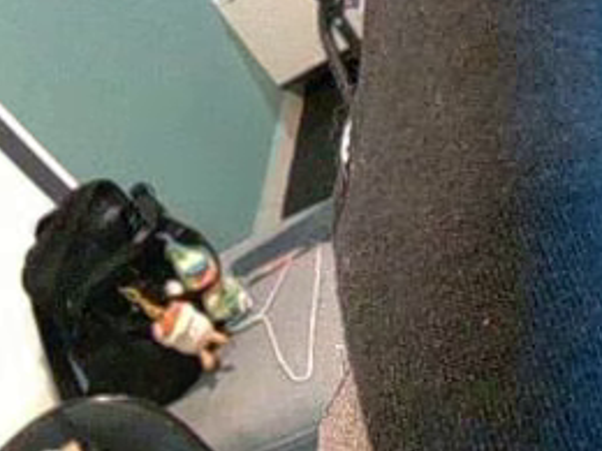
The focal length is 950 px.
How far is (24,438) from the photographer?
110.6cm

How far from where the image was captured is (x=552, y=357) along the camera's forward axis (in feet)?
0.212

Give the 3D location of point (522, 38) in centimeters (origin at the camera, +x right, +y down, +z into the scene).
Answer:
(1.8, -1.5, 7.5)

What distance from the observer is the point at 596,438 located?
63 millimetres

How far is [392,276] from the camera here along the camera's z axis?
7.3 centimetres

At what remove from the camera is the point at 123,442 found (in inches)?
41.54

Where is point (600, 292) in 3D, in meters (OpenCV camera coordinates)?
(0.022, 0.005, 0.067)

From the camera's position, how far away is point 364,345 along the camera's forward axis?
0.074 meters

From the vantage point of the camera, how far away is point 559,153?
7.0 centimetres

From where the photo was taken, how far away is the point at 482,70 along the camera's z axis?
7.5 cm

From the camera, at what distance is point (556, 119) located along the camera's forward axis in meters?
0.072

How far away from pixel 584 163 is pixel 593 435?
0.80 inches

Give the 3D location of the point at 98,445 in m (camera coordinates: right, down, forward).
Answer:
(-0.206, 0.226, 1.055)
